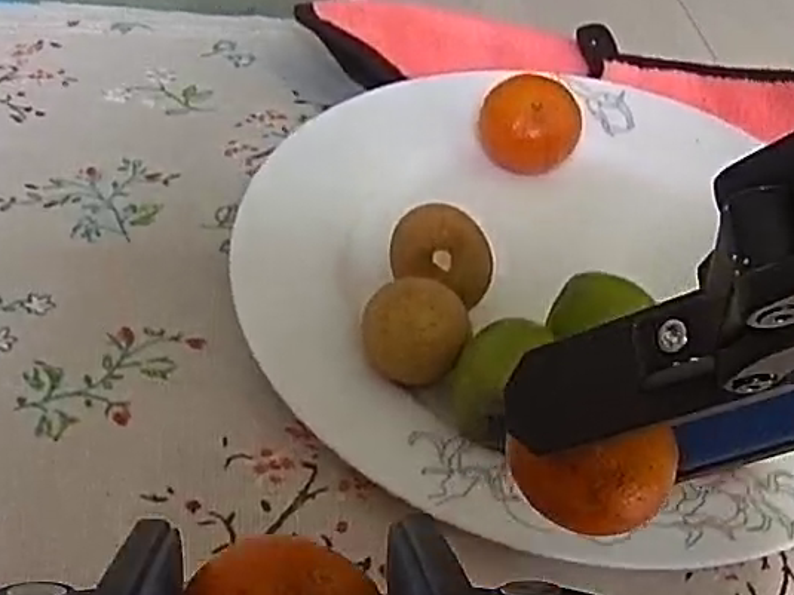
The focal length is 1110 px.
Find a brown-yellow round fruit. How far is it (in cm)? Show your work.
Pixel: (411, 327)
Endpoints: (389, 377), (437, 281)
Span in pixels = sqrt((437 - 389)^2 + (377 - 281)^2) = 107 px
True span: about 2.7 cm
Depth = focal length * true span / span in pixels = 1110 * 2.7 / 107 = 28.0 cm
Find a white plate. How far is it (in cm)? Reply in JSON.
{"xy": [627, 206], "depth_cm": 34.7}
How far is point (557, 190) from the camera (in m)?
0.352
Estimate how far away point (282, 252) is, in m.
0.309
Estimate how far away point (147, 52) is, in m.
0.425
